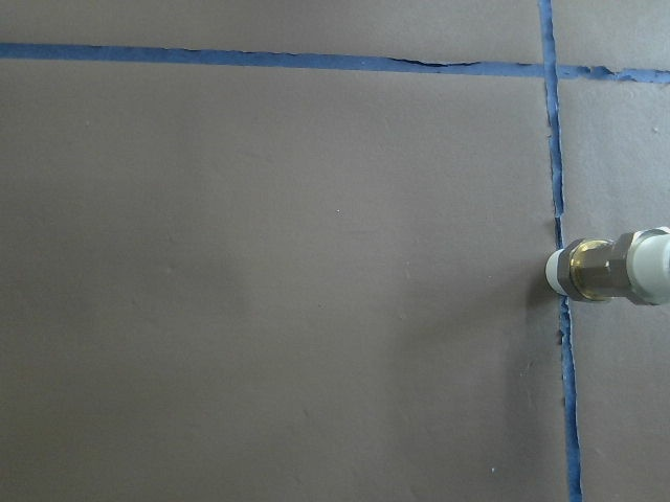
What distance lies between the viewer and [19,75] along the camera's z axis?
29.5 centimetres

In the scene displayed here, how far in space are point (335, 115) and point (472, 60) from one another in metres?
0.106

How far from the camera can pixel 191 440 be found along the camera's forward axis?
0.291 metres

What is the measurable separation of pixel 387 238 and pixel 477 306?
76 millimetres

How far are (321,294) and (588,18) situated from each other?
281mm

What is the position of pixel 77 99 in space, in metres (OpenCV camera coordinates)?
(-0.158, -0.095, 0.299)

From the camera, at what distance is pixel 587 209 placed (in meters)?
0.342

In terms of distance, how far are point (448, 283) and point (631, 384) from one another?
0.148 metres

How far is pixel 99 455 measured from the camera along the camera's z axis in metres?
0.284

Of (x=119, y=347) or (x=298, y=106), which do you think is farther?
(x=298, y=106)

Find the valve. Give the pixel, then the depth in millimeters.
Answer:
[609,268], 268 millimeters

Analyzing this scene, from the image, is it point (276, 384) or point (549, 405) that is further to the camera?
point (549, 405)

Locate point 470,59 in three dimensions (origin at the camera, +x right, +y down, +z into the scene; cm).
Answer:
(9.4, -13.6, 33.9)

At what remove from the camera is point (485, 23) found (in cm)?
34.3

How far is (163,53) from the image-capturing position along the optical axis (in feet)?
1.013

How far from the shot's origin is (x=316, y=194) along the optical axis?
31.5 cm

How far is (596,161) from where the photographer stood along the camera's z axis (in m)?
0.346

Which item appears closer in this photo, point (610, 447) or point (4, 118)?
point (4, 118)
